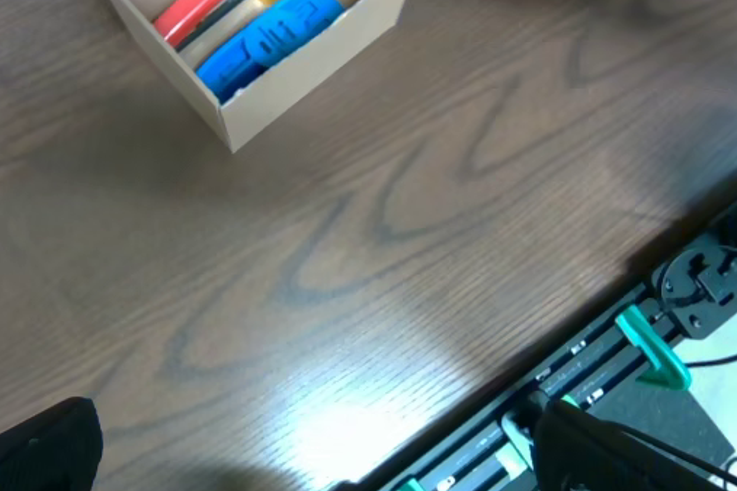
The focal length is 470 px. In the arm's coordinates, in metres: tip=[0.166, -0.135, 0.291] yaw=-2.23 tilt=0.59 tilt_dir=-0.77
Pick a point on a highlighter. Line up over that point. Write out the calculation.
Highlighter: pixel (246, 53)
Spot straight below the gripper: (286, 344)
Offset right in the picture ≈ -0.036 m
Offset up in the picture ≈ 0.238 m
Picture right, in the arm's axes = (cos(yaw), sin(yaw)) = (cos(-2.23), sin(-2.23)) = (-0.612, -0.790)
Picture up, in the arm's axes = (-sin(yaw), cos(yaw)) = (0.790, -0.612)
Move = offset right · picture right + offset up · picture up = -0.036 · (-0.612, -0.790) + 0.238 · (0.790, -0.612) = (0.210, -0.117) m
Target = tip + move = (0.166, -0.135) + (0.210, -0.117) = (0.376, -0.252) m
Distance to move = √(0.210² + (-0.117)²) = 0.240 m
Already lined up (within 0.02 m)? 0.240 ≥ 0.02, so no
